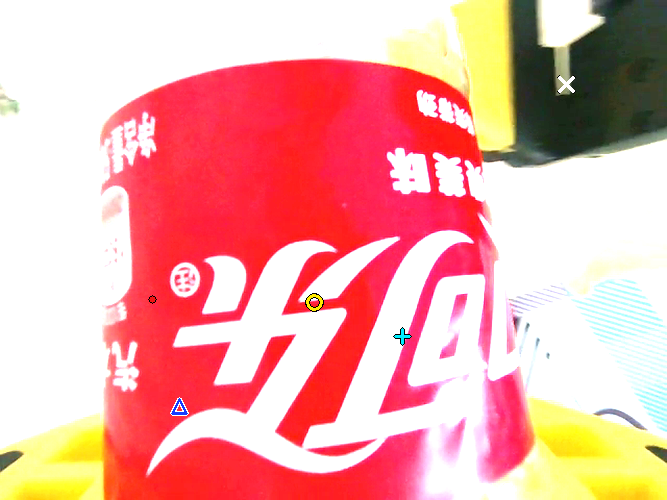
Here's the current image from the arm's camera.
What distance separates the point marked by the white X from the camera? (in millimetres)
roughly 148 millimetres
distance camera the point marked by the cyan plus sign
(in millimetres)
roughly 52 millimetres
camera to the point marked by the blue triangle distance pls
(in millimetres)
roughly 50 millimetres
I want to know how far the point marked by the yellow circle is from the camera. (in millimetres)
roughly 51 millimetres
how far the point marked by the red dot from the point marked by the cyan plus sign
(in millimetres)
roughly 33 millimetres
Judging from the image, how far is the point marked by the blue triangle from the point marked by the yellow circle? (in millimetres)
roughly 21 millimetres
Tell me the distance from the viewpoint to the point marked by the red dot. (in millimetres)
roughly 54 millimetres
